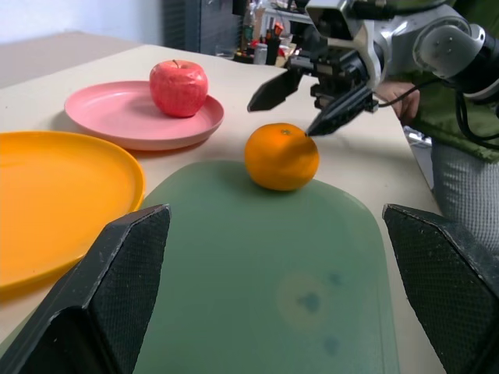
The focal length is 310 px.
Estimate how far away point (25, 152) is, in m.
0.308
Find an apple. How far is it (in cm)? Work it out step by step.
Pixel: (177, 81)
Opposite edges: (150, 88), (207, 88)
Span in the image = 207 − 150 = 57 px
Physical span ≈ 7.6 cm
Depth = focal length × physical span / span in the image = 310 × 7.6 / 57 = 41.3 cm
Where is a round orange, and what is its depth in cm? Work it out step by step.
Pixel: (281, 156)
Opposite edges: (245, 157), (318, 157)
Span in the image = 318 − 245 = 73 px
Physical span ≈ 7.3 cm
Depth = focal length × physical span / span in the image = 310 × 7.3 / 73 = 31.0 cm
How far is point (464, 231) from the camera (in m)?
0.070
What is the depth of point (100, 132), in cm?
32.7
